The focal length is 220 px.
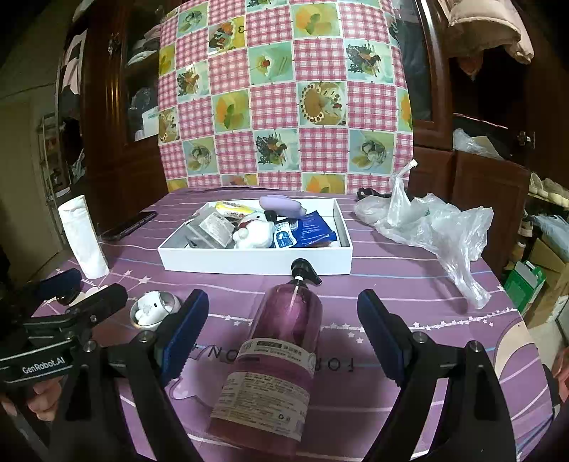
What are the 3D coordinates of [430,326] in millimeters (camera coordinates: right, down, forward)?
(152, 94, 171)

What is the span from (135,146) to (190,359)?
2.726ft

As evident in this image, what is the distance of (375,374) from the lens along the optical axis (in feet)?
0.461

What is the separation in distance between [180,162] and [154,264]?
44.7 cm

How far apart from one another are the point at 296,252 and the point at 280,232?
5.4 centimetres

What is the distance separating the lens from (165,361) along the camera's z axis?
6.3 cm

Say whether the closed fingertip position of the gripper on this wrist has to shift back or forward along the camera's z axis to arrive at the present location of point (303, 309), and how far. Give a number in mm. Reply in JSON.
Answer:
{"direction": "forward", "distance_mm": 29}

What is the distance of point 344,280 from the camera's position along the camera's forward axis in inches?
10.02

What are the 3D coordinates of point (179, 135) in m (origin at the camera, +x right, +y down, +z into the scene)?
(-0.325, -0.312, 0.586)

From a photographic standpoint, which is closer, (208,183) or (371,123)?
(371,123)

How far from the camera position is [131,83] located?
1.879ft

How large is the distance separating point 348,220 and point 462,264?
25.5cm

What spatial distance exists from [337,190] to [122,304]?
0.550 m

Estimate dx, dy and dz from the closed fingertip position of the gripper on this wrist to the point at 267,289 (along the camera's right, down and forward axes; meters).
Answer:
(-0.018, 0.029, 0.123)

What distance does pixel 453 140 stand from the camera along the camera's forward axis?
0.421 metres

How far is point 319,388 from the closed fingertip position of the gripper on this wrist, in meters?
0.089

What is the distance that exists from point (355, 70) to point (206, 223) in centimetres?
47.2

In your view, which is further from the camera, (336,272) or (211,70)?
(211,70)

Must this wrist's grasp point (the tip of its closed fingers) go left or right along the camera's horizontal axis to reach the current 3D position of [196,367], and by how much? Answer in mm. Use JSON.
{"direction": "left", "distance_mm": 77}

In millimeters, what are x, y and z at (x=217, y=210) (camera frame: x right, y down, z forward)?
(-107, -40, 351)

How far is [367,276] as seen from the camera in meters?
0.258

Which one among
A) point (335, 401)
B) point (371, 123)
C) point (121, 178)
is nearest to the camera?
point (335, 401)

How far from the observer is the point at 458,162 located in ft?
1.387

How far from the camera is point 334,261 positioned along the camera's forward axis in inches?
10.02

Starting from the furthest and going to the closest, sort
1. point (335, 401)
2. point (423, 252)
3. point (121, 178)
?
point (121, 178), point (423, 252), point (335, 401)

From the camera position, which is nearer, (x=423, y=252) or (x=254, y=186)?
(x=423, y=252)

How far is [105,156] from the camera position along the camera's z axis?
2.355 feet
